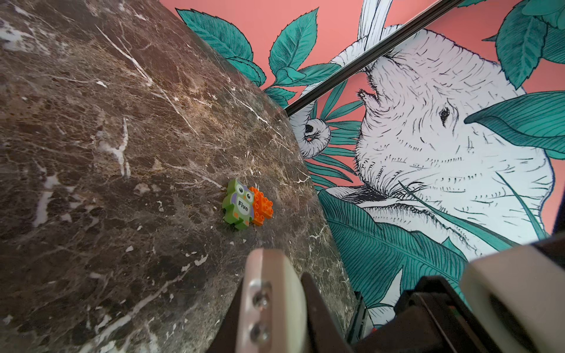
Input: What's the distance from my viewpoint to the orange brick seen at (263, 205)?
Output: 14.5 inches
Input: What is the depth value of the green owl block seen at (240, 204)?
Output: 12.3 inches
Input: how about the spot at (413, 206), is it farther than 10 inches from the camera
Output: Yes
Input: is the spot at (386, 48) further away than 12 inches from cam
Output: Yes
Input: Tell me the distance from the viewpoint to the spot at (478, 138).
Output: 23.1 inches
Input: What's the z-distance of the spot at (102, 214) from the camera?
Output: 7.0 inches
